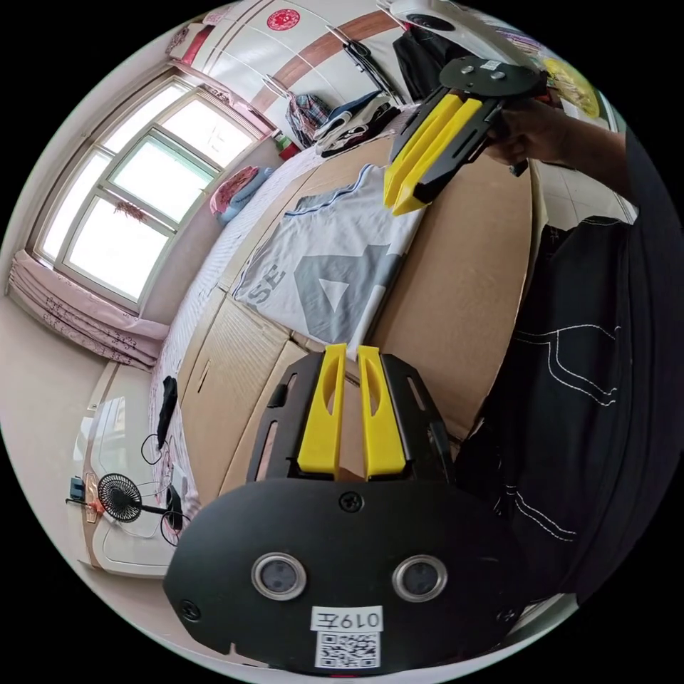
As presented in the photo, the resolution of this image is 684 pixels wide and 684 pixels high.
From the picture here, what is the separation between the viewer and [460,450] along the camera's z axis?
0.582 feet

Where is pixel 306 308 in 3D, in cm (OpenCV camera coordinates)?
(-7.6, -7.4, 38.6)

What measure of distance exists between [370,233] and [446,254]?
0.537 feet

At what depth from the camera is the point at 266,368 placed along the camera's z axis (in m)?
0.412

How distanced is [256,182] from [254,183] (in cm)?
3.2

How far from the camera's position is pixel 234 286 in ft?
2.554

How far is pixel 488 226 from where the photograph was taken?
0.746 feet

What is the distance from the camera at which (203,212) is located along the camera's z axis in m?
2.131

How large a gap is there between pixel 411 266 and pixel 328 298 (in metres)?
0.154

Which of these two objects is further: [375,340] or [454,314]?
[375,340]

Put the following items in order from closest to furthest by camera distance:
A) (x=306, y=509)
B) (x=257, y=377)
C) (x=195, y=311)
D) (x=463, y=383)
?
(x=306, y=509) → (x=463, y=383) → (x=257, y=377) → (x=195, y=311)

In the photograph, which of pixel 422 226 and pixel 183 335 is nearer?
pixel 422 226

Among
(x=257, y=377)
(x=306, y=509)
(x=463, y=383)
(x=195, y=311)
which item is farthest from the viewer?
(x=195, y=311)

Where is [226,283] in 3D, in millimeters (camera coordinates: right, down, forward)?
(-605, -315, 887)

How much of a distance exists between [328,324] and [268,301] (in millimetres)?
239

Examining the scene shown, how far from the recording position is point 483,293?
21.1cm

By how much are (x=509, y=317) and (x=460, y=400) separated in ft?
0.371

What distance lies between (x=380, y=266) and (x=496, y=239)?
0.190 m

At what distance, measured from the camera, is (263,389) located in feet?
1.299

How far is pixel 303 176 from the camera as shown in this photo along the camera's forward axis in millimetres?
927

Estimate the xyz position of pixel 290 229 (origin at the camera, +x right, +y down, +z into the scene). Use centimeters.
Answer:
(-17.6, -37.2, 56.7)

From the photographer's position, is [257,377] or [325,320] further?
[257,377]

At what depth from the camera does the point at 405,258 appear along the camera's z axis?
29.4 cm
